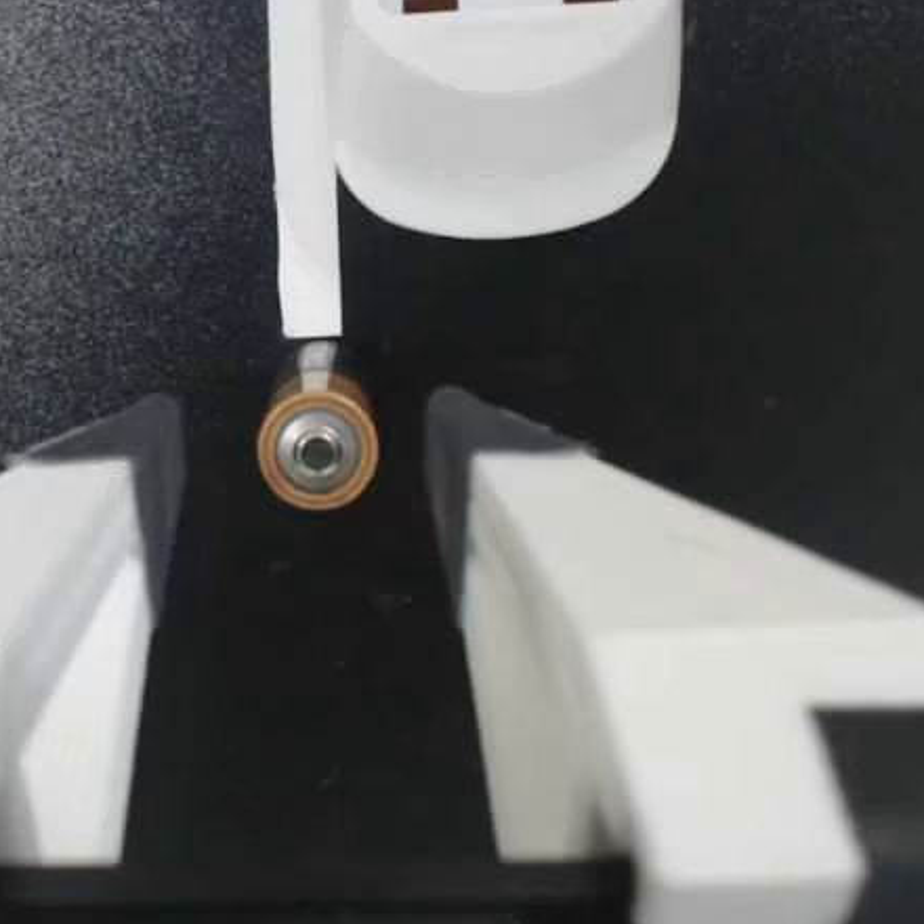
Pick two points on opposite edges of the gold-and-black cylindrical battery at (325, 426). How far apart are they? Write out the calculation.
Actual span ≈ 1.3 cm
Edge pixels: (261, 426), (374, 426)
Span in pixels = 374 - 261 = 113 px
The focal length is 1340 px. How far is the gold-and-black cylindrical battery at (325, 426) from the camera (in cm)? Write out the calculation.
Distance from the camera = focal length × actual span / span in pixels = 1340 × 1.3 / 113 = 15.4 cm
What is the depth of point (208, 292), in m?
0.196
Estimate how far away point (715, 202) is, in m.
0.193
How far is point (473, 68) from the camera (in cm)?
16.6
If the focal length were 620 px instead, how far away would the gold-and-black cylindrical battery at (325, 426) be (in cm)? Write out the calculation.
Distance from the camera = focal length × actual span / span in pixels = 620 × 1.3 / 113 = 7.1 cm
